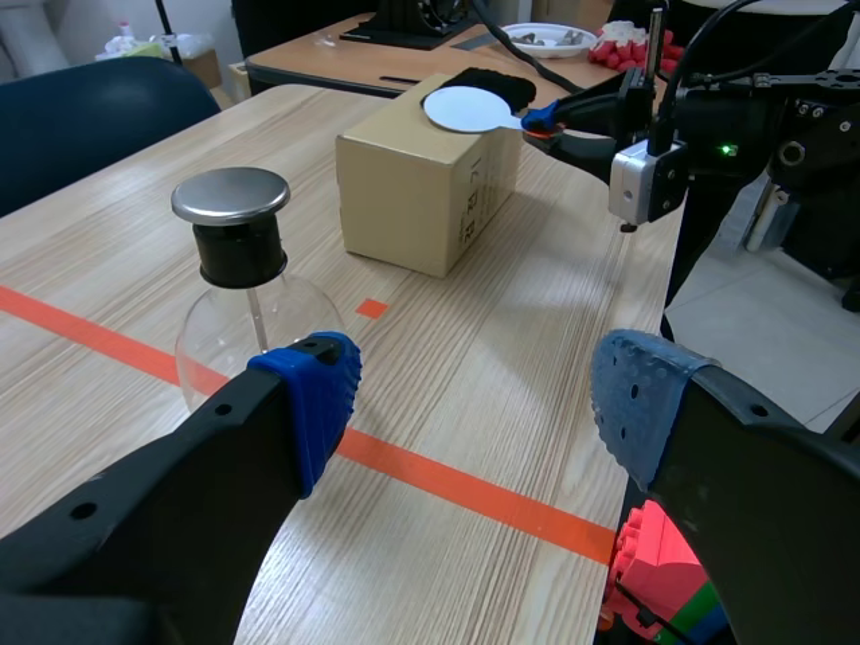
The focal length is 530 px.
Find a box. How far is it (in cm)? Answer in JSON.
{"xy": [422, 187], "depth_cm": 39.4}
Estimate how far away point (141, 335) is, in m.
0.382
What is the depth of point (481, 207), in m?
0.465
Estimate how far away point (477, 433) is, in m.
0.323
